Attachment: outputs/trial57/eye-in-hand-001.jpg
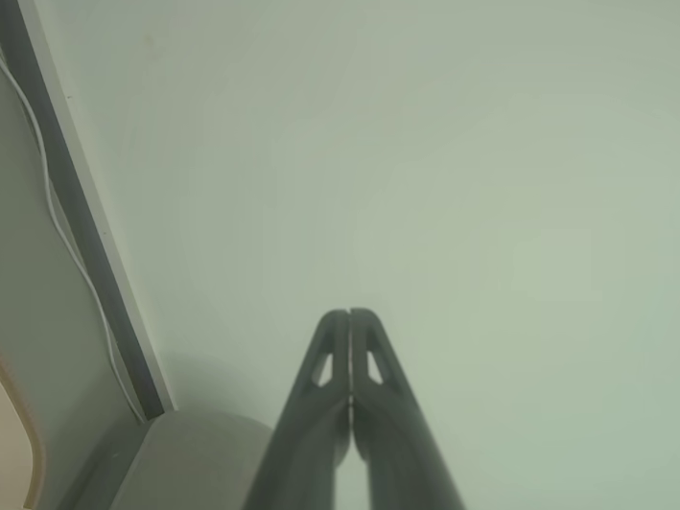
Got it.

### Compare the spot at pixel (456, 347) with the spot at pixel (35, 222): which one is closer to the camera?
spot at pixel (35, 222)

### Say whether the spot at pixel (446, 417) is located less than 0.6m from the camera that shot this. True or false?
False.

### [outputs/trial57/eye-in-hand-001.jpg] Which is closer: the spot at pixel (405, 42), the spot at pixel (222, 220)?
spot at pixel (405, 42)

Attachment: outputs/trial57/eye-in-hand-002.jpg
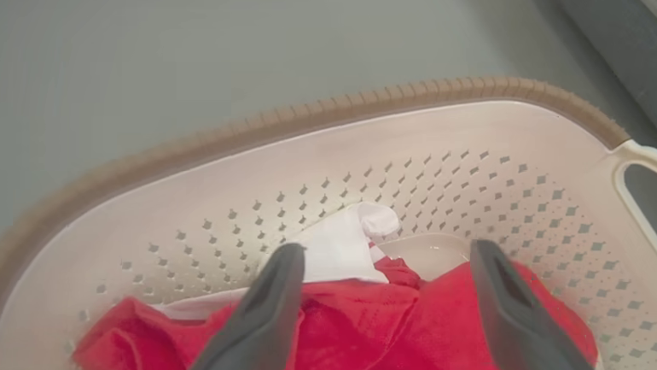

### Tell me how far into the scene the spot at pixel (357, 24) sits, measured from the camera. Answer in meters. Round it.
0.46

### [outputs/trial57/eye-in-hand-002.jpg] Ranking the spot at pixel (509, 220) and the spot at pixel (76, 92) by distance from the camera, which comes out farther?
spot at pixel (76, 92)

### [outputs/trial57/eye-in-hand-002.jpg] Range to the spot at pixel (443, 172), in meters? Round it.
0.25

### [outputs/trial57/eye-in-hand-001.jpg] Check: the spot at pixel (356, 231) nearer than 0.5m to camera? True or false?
False.

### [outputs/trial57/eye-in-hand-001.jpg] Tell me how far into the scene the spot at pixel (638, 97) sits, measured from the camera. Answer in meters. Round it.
0.63

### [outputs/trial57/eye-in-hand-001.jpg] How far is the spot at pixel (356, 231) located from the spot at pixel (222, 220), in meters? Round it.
0.22

